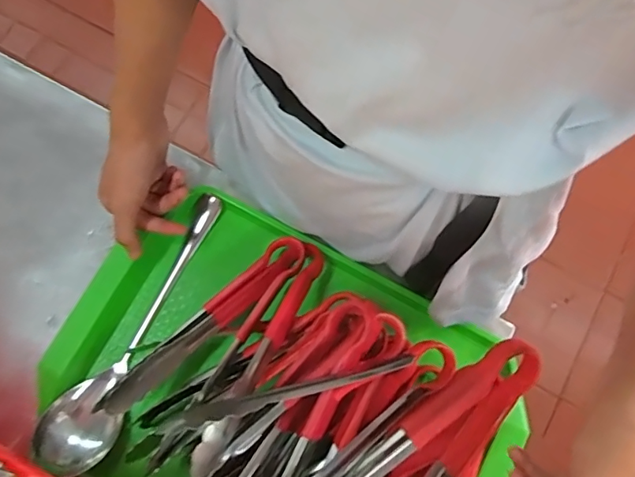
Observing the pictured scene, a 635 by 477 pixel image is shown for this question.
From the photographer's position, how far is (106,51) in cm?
180.6

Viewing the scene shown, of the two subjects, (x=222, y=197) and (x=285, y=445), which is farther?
(x=222, y=197)

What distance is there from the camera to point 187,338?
46.7cm

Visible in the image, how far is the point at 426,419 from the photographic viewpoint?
1.230 feet

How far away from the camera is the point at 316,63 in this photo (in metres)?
0.278

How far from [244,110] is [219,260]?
17.8cm

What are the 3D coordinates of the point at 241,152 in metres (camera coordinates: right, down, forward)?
(-0.067, -0.077, 0.453)

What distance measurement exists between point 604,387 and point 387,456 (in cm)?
15.4

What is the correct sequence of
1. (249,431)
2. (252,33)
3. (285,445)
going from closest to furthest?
(252,33) < (249,431) < (285,445)

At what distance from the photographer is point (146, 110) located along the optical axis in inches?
17.28

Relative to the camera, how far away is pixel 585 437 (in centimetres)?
30.8

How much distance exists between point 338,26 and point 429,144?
8.1 cm

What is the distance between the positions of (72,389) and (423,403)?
31.8 cm

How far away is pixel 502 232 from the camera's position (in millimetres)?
390

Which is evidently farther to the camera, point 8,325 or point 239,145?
point 8,325

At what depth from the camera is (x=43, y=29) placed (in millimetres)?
1733

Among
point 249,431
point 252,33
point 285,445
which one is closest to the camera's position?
point 252,33

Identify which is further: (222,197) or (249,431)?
(222,197)

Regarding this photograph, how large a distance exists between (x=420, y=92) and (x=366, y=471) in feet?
0.886

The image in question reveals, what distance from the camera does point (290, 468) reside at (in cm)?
39.4

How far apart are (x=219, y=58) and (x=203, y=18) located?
0.040m

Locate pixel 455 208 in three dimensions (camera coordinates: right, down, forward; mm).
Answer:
(96, -21, 357)

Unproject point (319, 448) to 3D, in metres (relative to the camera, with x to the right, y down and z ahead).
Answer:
(0.002, 0.173, 0.421)
